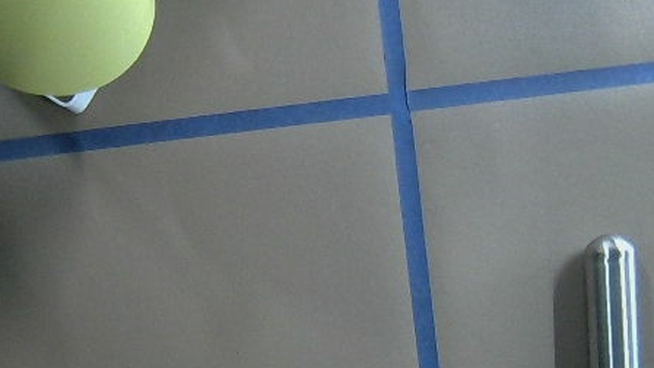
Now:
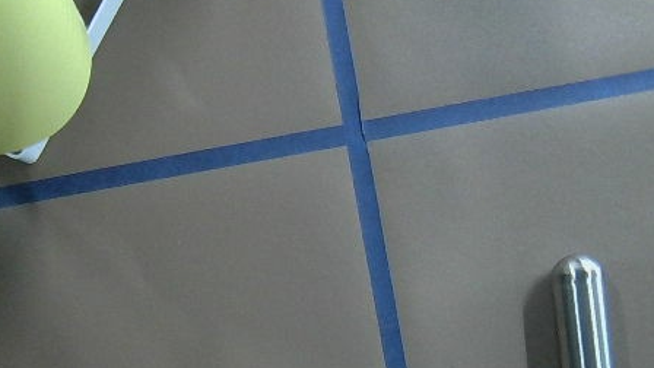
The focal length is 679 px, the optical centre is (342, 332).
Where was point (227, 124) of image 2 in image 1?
[274, 86]
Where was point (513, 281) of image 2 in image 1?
[545, 257]
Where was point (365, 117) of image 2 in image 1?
[411, 87]
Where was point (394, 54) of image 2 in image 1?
[443, 27]
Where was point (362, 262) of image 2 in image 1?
[399, 230]
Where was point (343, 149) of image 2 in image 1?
[387, 118]
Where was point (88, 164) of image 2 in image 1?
[134, 117]
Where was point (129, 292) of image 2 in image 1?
[167, 247]
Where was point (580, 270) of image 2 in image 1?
[613, 250]
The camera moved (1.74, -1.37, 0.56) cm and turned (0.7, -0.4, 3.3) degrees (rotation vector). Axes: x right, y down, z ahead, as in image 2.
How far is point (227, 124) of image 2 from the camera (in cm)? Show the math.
In image 1: (274, 86)
Lens distortion: small
With the camera's turn undone = (274, 86) rotated by (-0.7, 0.4, -3.3) degrees = (265, 100)
Parallax in x = 265 - 227 = 38 px
Pixels from centre = 265 - 342 = -77 px
Depth = (focal length × move right - pixels from centre × move ahead) / parallax = (679 × 1.74 - (-77) × 0.56) / 38 = (1181.46 - (-43.12)) / 38 = 1224.58 / 38 = 32.2 cm
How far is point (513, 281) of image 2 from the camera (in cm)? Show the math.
In image 1: (545, 257)
Lens distortion: small
With the camera's turn undone = (545, 257) rotated by (-0.7, 0.4, -3.3) degrees = (545, 254)
Parallax in x = 545 - 513 = 32 px
Pixels from centre = 545 - 342 = 203 px
Depth = (focal length × move right - pixels from centre × move ahead) / parallax = (679 × 1.74 - 203 × 0.56) / 32 = (1181.46 - 113.68) / 32 = 1067.78 / 32 = 33.4 cm
